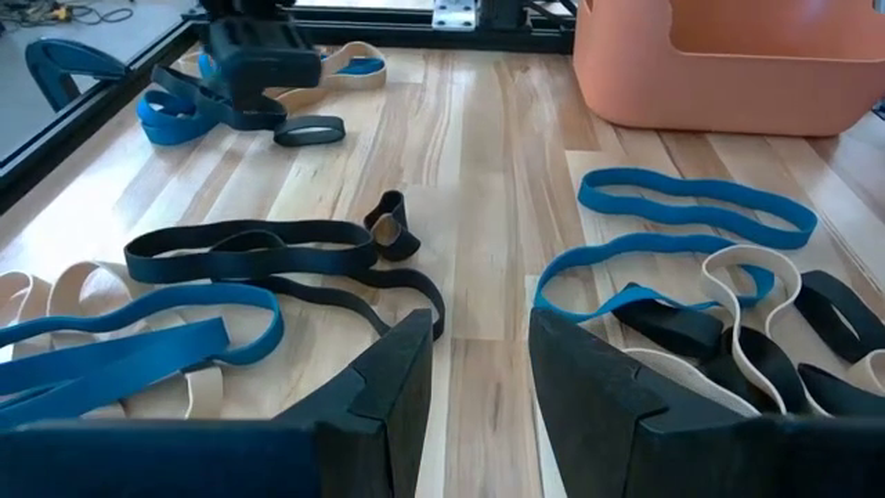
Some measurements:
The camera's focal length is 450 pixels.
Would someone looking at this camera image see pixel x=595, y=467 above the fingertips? no
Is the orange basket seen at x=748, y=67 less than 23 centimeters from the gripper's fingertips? no
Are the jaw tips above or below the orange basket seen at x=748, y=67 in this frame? below
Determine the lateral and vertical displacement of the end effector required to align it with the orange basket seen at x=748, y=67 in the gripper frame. right by 22.5 centimeters / up by 7.3 centimeters
